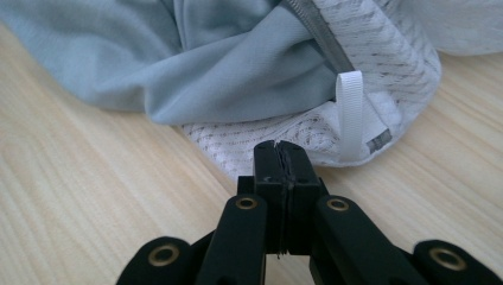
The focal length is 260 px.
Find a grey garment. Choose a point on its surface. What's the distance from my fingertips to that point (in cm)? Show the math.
Where the fingertips would meet: pixel (271, 157), depth: about 11.2 cm
Grey garment: pixel (189, 61), depth: about 12.0 cm
Ahead = object depth - fingertip depth = 12.0 - 11.2 = 0.8 cm
Right of the fingertips: about -3.8 cm
Down from the fingertips: about -4.4 cm
Distance = sqrt(ahead^2 + right^2 + down^2) = sqrt(0.8^2 + (-3.8)^2 + (-4.4)^2) = 5.9 cm
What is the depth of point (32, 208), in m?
0.135
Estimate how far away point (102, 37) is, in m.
0.140
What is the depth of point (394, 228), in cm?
12.2
